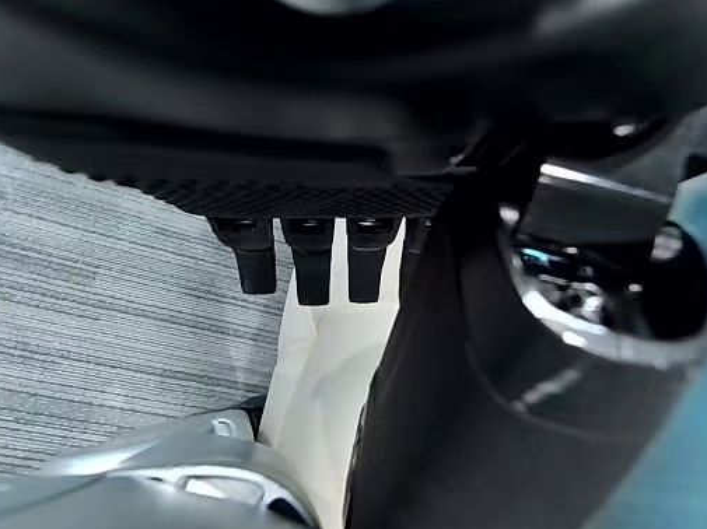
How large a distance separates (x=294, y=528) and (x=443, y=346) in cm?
15.2

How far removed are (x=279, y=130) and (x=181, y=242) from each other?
65.8 centimetres

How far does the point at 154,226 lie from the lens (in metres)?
0.652

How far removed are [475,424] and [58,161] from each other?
72 millimetres

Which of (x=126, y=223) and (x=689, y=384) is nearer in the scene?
(x=689, y=384)

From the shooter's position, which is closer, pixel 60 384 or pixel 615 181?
pixel 615 181

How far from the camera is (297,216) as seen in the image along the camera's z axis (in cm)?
9.4

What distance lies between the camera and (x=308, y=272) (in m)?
0.159

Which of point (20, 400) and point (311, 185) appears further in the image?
point (20, 400)

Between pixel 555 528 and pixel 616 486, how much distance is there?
0.043 feet

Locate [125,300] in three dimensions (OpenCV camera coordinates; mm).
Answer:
(-331, 52, 614)

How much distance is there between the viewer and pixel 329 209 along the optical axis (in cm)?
8.7

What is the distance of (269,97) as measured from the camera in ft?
0.165

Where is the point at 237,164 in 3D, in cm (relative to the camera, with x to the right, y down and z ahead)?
(-1.7, -1.5, 6.3)

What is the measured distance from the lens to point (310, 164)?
0.205ft

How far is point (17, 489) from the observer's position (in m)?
0.128

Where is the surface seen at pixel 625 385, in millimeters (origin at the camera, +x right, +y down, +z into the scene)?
(34, 15, 53)

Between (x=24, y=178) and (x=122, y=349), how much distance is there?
0.287 metres

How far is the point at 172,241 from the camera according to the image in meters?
0.656

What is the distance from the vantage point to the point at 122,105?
0.170ft

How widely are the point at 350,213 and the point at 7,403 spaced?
65.5 cm
